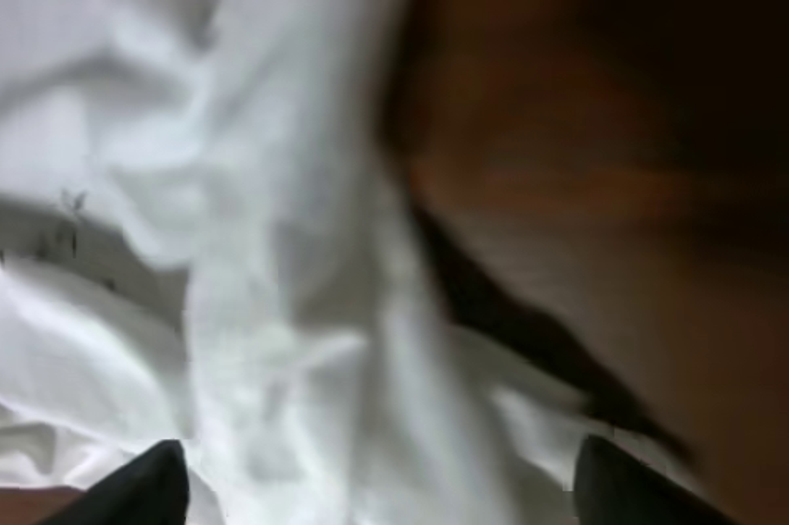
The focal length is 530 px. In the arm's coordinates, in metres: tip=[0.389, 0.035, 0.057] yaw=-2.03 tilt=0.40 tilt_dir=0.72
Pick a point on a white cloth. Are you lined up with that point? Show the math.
White cloth: at (117, 265)
Spot straight below the gripper: (440, 378)
Gap right in the image ≈ -0.122 m
Gap up in the image ≈ 0.016 m
Image right, in the arm's axes = (cos(yaw), sin(yaw)) = (cos(-2.03), sin(-2.03)) = (-0.443, -0.896)
Image up, in the arm's axes = (-sin(yaw), cos(yaw)) = (0.896, -0.443)
Move = gap right · image right + gap up · image up = -0.122 · (-0.443, -0.896) + 0.016 · (0.896, -0.443) = (0.068, 0.102) m
Target = tip + move = (0.389, 0.035) + (0.068, 0.102) = (0.457, 0.137) m
Distance to move = √(0.068² + 0.102²) = 0.123 m
Lined up (within 0.02 m)? 0.123 ≥ 0.02, so no
